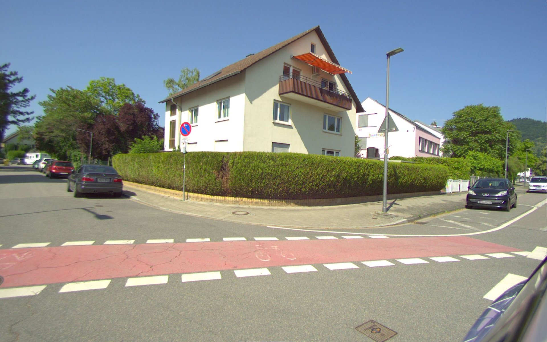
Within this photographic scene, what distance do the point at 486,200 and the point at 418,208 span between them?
13.0ft

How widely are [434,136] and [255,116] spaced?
31.4 m

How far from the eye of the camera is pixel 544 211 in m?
12.8

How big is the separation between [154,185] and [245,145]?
226 inches

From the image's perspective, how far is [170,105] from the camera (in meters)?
25.4

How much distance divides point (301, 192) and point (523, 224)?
23.1 ft

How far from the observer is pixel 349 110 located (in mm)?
24896

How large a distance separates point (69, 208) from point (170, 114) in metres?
18.1

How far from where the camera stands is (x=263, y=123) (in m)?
18.4

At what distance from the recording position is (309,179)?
10.4 meters

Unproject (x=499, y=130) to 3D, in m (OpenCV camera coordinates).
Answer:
(30.88, -4.76, 38.09)

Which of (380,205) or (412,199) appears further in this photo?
(412,199)

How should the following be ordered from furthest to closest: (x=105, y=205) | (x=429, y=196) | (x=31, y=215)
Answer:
(x=429, y=196) > (x=105, y=205) > (x=31, y=215)

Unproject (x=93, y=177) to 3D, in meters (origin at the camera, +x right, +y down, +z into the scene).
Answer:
(-7.21, 0.38, 11.53)

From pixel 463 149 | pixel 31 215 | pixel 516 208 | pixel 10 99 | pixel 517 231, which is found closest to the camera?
pixel 31 215

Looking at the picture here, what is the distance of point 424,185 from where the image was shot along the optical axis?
1731 centimetres

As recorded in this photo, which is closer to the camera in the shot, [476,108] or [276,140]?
[276,140]

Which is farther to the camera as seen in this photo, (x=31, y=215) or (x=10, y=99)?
(x=10, y=99)

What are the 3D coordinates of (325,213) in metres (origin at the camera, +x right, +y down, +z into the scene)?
(1.91, 1.49, 9.69)

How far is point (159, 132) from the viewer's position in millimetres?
38444

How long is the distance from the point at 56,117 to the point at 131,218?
3601 centimetres

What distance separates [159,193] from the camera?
13.8 meters

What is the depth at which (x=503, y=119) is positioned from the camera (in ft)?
133
